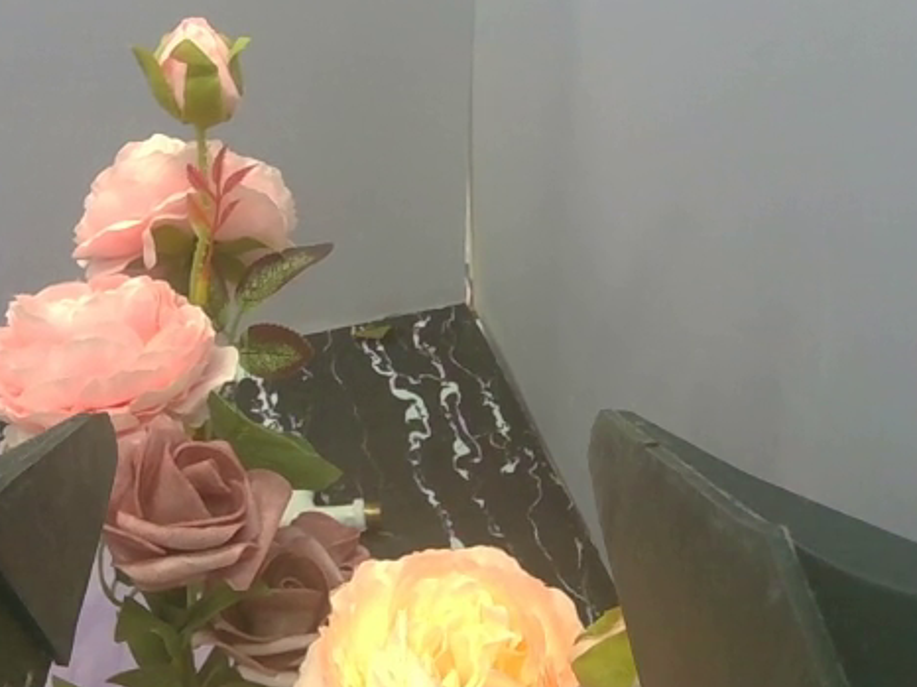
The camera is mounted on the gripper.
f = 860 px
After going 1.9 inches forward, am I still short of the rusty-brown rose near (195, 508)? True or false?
False.
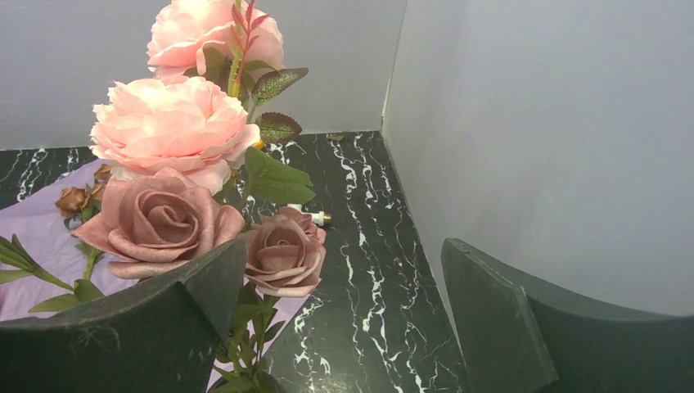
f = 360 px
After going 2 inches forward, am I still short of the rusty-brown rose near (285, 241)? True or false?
False.
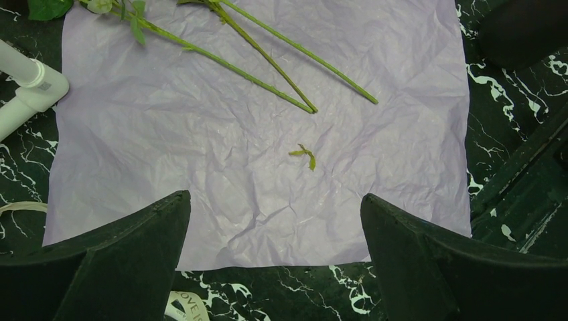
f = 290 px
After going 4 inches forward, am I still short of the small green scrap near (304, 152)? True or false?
True.
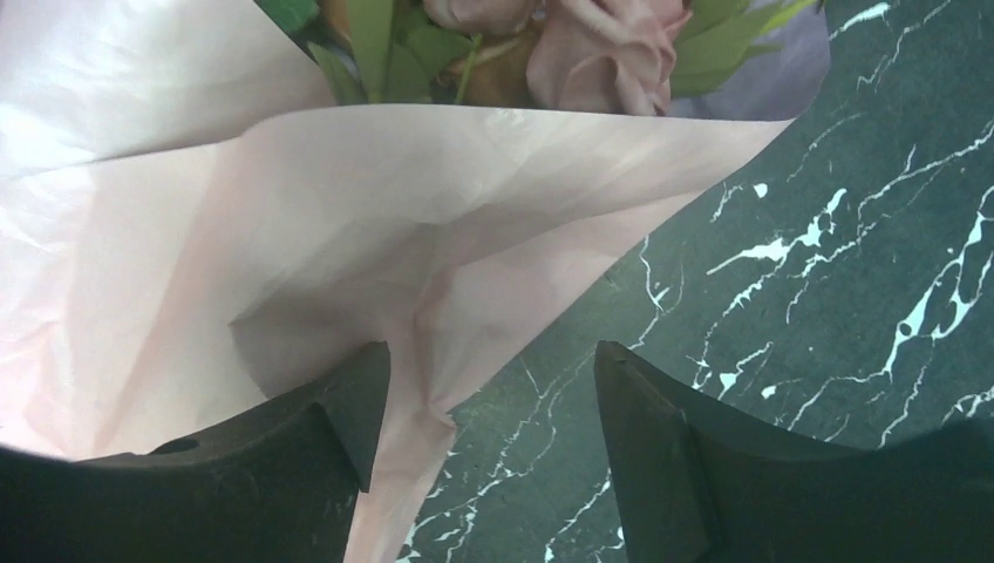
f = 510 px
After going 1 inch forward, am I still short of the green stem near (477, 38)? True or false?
True.
